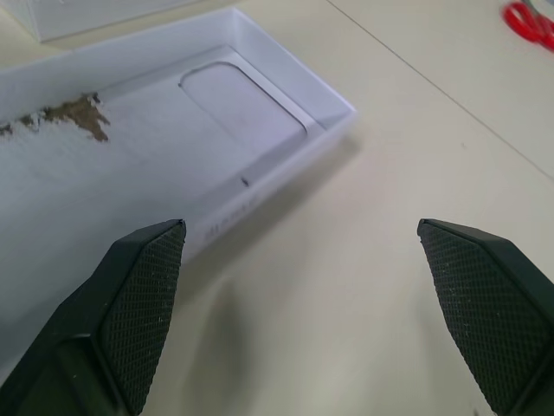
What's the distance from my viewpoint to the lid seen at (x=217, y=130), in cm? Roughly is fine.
19
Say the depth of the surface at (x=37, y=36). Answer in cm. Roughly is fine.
18
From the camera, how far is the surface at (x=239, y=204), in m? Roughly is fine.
0.15
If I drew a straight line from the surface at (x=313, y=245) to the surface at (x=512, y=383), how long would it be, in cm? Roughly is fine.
11
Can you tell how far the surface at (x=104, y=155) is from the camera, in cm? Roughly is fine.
16
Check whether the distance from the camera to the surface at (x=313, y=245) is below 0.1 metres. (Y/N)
N
